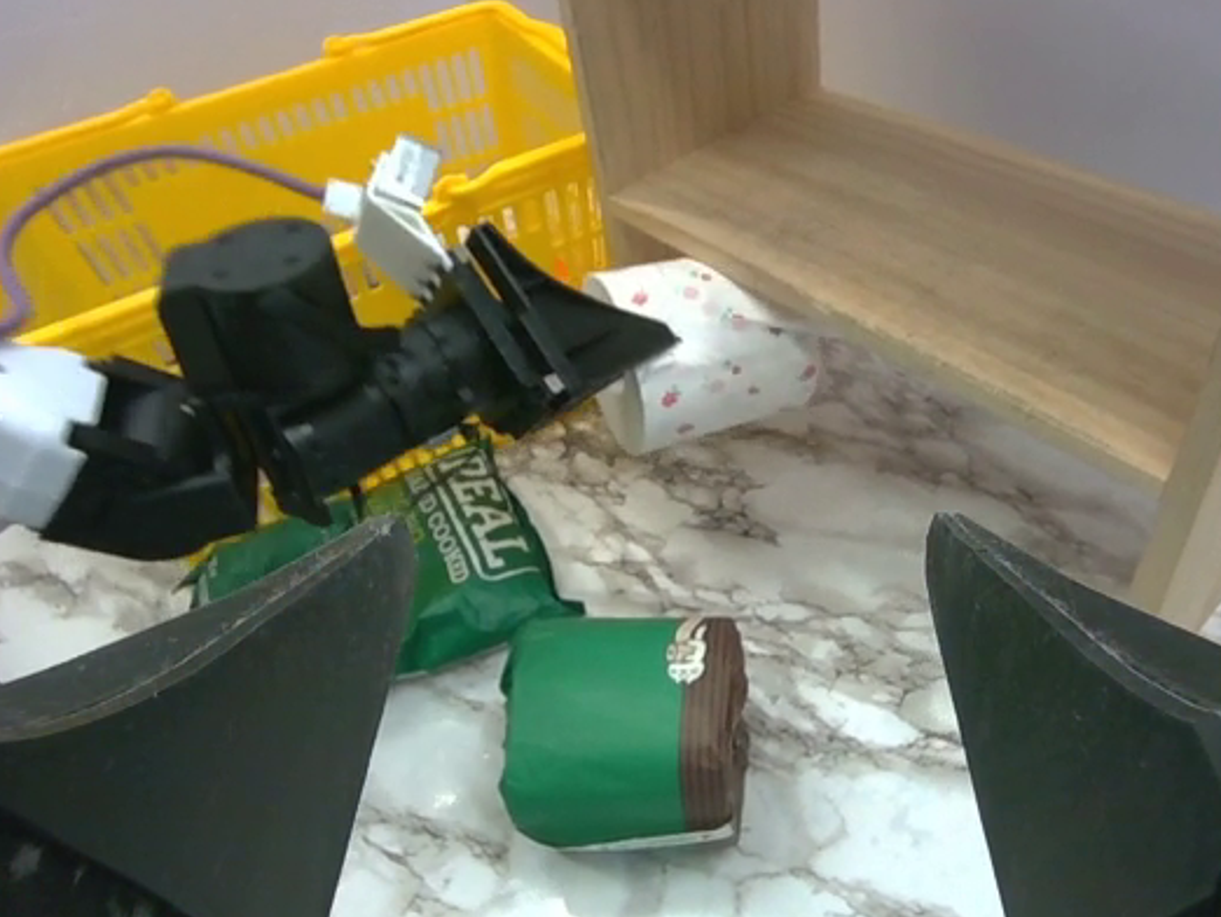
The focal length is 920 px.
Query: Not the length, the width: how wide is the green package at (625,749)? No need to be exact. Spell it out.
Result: one hundred seventeen millimetres
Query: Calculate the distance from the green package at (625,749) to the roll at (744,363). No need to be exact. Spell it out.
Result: two hundred twenty-three millimetres
